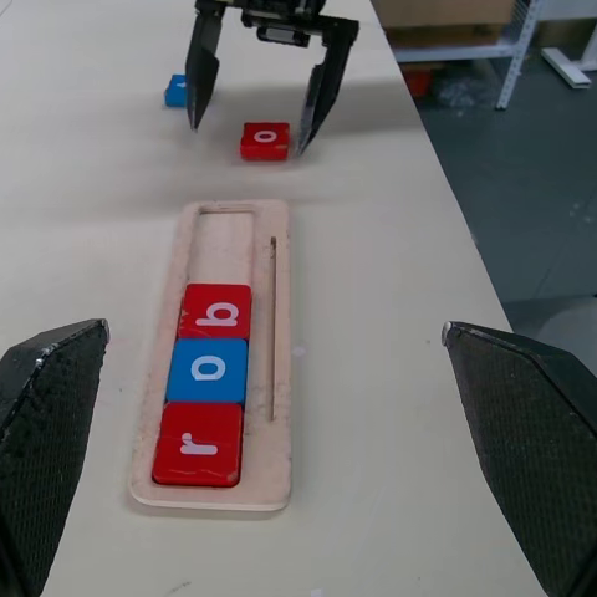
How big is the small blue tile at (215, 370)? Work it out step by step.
Real size ≈ 3.1 cm
Opposite edges: (170, 369), (246, 371)
Apparent size = √((246 - 170)² + (371 - 369)²) = 76 px
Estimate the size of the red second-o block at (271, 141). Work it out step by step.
Real size ≈ 2.9 cm
Opposite edges: (241, 141), (289, 141)
Apparent size = 289 - 241 = 48 px
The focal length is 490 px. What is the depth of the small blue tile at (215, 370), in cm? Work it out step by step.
Depth = focal length × real size / apparent size = 490 × 3.1 / 76 = 20.0 cm
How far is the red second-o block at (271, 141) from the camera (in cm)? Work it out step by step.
Depth = focal length × real size / apparent size = 490 × 2.9 / 48 = 29.6 cm
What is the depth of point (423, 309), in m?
0.222
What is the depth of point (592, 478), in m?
0.062
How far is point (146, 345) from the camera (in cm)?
21.4
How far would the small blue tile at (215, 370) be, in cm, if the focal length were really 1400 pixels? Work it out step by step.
Depth = focal length × real size / apparent size = 1400 × 3.1 / 76 = 57.1 cm
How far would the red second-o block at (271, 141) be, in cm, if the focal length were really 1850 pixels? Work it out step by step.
Depth = focal length × real size / apparent size = 1850 × 2.9 / 48 = 111.8 cm
